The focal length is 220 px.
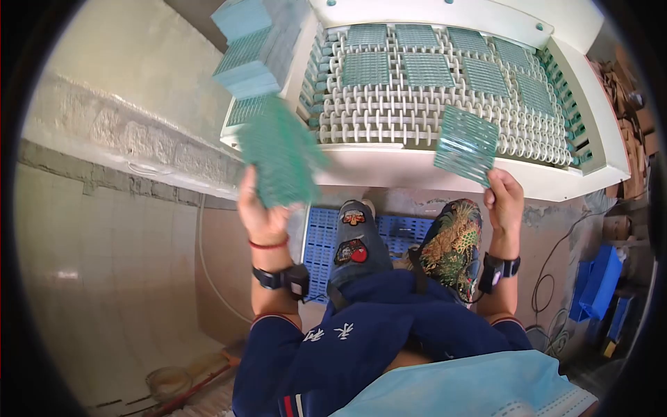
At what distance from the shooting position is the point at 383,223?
126.5 cm

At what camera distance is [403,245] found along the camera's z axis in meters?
1.204

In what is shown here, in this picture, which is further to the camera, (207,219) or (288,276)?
(207,219)

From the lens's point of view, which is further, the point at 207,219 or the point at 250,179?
the point at 207,219

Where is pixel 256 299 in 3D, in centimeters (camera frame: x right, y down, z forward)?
(-15.7, 16.5, 35.0)

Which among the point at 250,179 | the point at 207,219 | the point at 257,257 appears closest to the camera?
the point at 250,179

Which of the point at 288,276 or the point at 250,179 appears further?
the point at 288,276

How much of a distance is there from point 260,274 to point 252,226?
0.098 m

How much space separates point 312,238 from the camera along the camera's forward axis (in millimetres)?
1369

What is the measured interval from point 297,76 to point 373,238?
18.85 inches

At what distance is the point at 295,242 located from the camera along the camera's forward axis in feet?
4.694

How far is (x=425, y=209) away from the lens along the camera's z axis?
1204 mm

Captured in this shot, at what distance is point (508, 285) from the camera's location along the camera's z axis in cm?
28.7

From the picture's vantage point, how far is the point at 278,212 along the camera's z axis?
0.299 meters

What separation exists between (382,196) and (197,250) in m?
1.813

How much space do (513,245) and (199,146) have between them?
85.3 cm

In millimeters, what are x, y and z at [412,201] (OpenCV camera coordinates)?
(430, -54, 1249)

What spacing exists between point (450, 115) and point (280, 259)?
363 millimetres

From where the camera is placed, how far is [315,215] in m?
1.378

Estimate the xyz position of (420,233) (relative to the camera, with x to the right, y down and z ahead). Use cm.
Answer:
(45.6, 13.3, 117.5)

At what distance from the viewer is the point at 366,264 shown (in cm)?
54.9

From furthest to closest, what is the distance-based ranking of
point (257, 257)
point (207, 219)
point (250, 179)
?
1. point (207, 219)
2. point (257, 257)
3. point (250, 179)

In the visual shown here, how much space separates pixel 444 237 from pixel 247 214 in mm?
505
